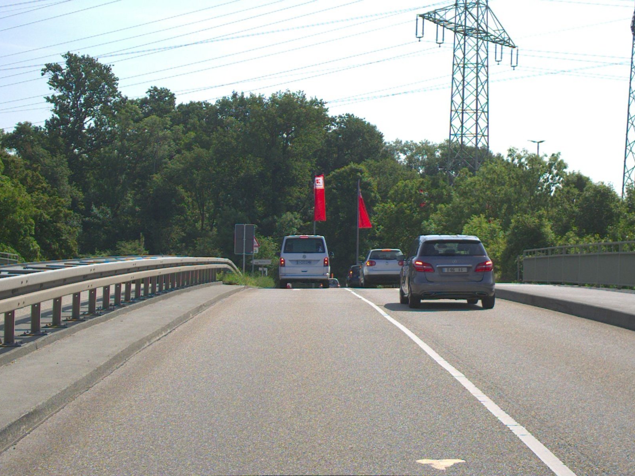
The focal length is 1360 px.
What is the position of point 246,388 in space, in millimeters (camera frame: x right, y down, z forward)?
(-651, 1380, 12508)

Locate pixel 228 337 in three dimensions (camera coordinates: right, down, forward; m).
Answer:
(-1.22, 1.35, 18.63)

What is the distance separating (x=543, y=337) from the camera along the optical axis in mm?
19144

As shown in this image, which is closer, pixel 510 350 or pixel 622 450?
pixel 622 450

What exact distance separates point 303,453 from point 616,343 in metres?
10.1

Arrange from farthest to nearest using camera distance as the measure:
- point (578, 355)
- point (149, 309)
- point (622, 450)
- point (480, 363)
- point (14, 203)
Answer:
point (14, 203)
point (149, 309)
point (578, 355)
point (480, 363)
point (622, 450)

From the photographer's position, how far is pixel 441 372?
45.9 feet

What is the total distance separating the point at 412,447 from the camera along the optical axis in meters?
9.22

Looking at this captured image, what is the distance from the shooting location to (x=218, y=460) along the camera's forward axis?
8.71 m

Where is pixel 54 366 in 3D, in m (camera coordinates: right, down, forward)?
(-2.45, 1.19, 12.64)

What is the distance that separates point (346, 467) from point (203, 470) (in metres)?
0.87

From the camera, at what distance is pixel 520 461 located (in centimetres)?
862

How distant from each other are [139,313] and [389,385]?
28.2 ft

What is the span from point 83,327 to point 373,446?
7.81m

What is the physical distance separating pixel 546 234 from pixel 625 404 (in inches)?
1672

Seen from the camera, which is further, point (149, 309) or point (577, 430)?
point (149, 309)

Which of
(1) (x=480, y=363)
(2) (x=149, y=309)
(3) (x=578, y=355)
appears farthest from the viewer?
(2) (x=149, y=309)

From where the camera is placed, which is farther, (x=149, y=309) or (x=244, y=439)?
(x=149, y=309)

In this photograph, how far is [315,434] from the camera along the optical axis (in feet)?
31.7

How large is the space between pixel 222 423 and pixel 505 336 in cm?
980

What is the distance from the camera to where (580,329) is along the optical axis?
21106 millimetres

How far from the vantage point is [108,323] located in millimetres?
18309

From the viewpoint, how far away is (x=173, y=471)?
8.18m
